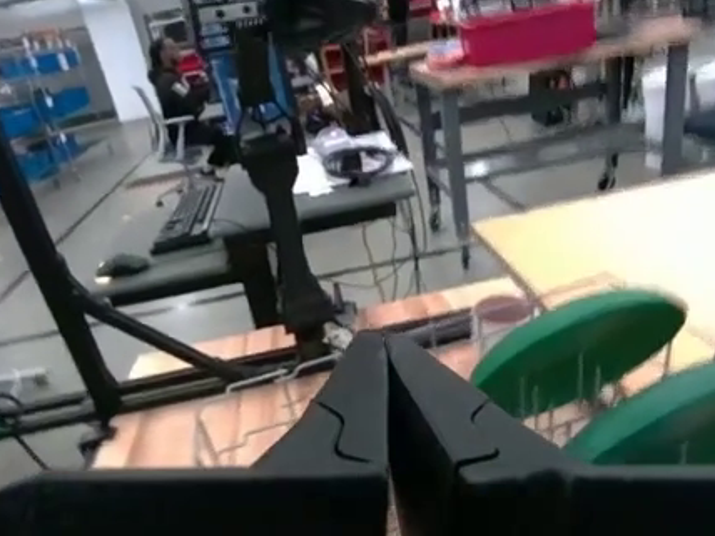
<question>Looking at this photo, what's the depth of the spot at (132,298)?
a) 116.7cm
b) 244.6cm</question>
<answer>a</answer>
<question>Distance of the spot at (692,369) from the lens?
a) 259.6cm
b) 137.9cm
c) 73.3cm
d) 38.9cm</question>
<answer>d</answer>
<question>The spot at (478,269) and the spot at (632,116): how much farther off is the second one?
a) 29.4cm
b) 48.6cm</question>
<answer>b</answer>
<question>Report the depth value at the spot at (236,373).
a) 394.2cm
b) 90.4cm
c) 188.7cm
d) 43.3cm</question>
<answer>b</answer>
